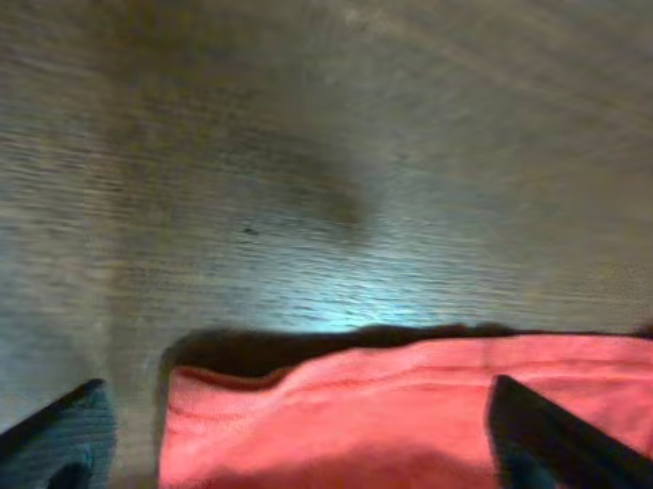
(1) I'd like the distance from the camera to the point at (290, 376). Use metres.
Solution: The distance between the lens and the point at (290, 376) is 0.112 m.
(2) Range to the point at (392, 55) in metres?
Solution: The distance between the lens and the point at (392, 55) is 0.098 m.
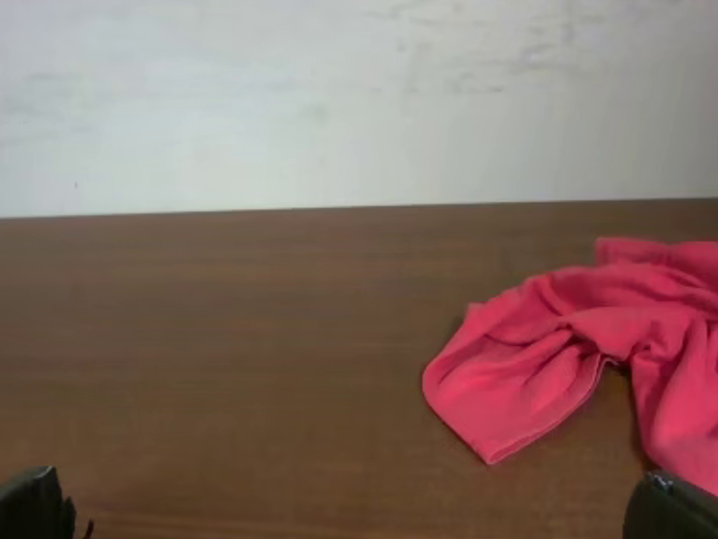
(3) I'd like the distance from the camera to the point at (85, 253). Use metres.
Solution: The distance between the lens and the point at (85, 253) is 0.566 m.
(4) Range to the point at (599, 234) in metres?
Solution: The distance between the lens and the point at (599, 234) is 0.544 m.
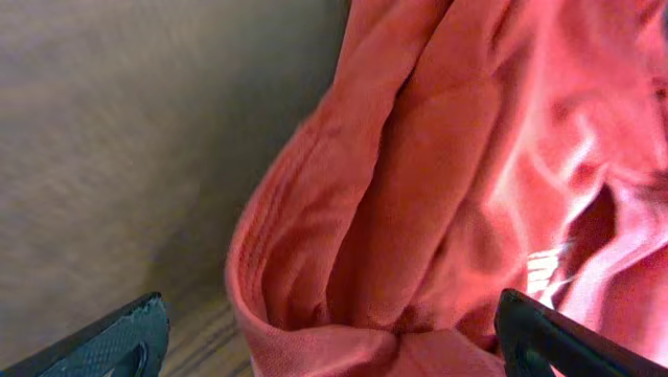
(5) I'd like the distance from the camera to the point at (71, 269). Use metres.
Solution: The distance between the lens and the point at (71, 269) is 0.116 m.
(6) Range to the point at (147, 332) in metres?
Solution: The distance between the lens and the point at (147, 332) is 0.086 m.
